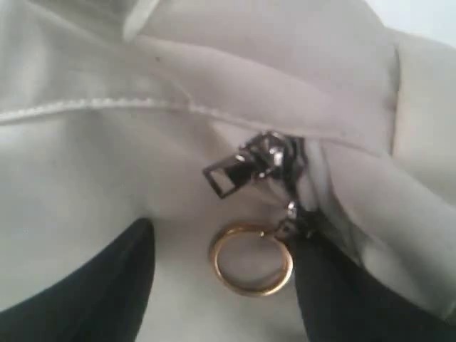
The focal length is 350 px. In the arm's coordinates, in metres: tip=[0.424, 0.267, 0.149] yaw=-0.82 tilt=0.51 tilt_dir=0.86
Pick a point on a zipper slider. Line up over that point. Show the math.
Zipper slider: pixel (256, 167)
Going straight down, the gripper lands at: (225, 250)
Gap right in the image ≈ 0.009 m
Gap up in the image ≈ 0.024 m
Image right, in the arm's axes = (cos(yaw), sin(yaw)) = (cos(-0.82), sin(-0.82)) = (0.682, -0.731)
Image up, in the arm's axes = (-sin(yaw), cos(yaw)) = (0.731, 0.682)
Move = gap right × image right + gap up × image up = 0.009 × (0.682, -0.731) + 0.024 × (0.731, 0.682) = (0.024, 0.010) m
Target = tip + move = (0.424, 0.267) + (0.024, 0.010) = (0.448, 0.277) m
Distance to move = √(0.024² + 0.010²) = 0.026 m
Lined up before moving (within 0.02 m)? 0.026 ≥ 0.02, so no
